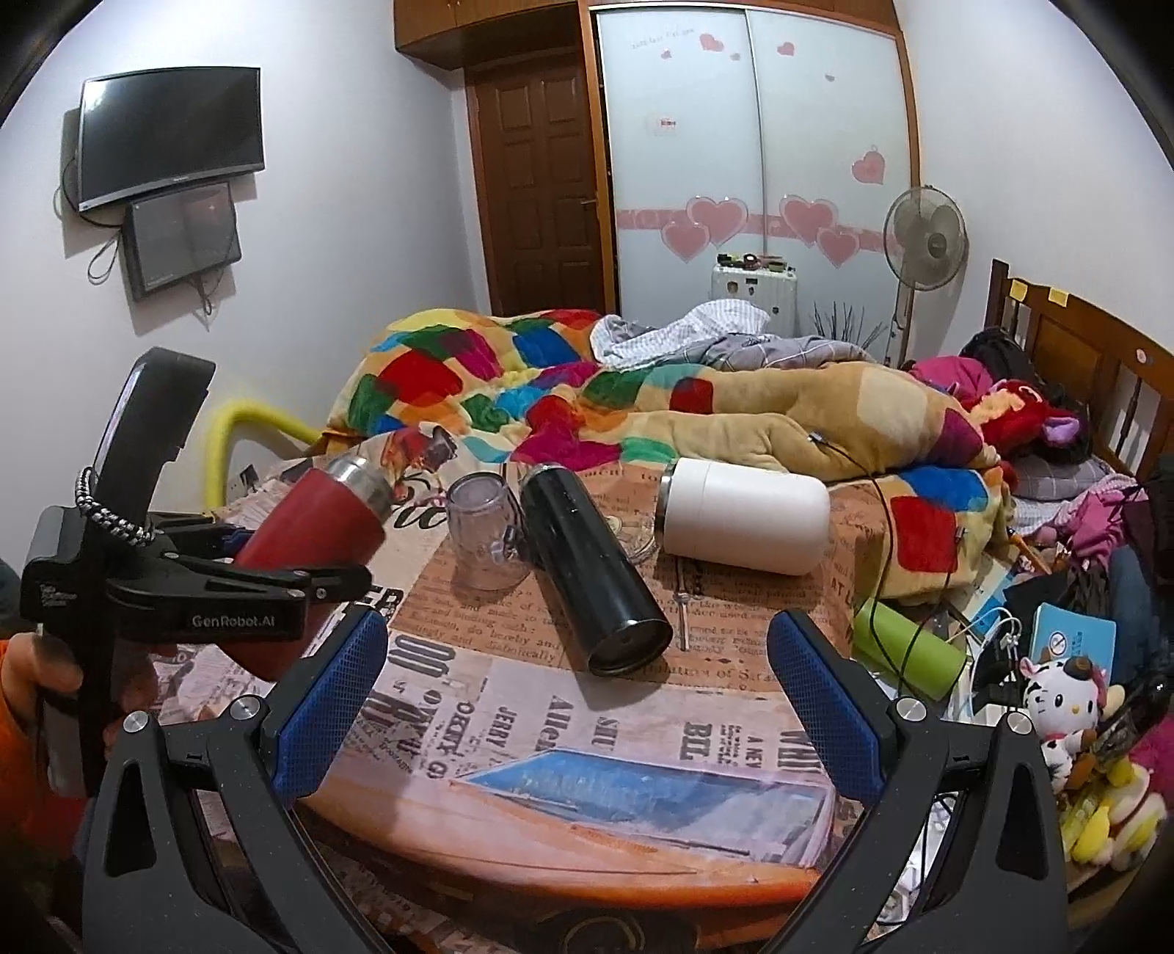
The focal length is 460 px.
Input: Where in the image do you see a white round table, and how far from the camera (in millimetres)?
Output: I don't see any white round table in this image.
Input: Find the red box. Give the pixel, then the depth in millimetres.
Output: I can't see the red box here.
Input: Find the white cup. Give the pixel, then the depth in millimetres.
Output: column 746, row 523, 330 mm
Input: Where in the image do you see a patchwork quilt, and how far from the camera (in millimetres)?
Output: column 557, row 390, 878 mm
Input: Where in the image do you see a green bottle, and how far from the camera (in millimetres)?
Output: column 906, row 646, 395 mm
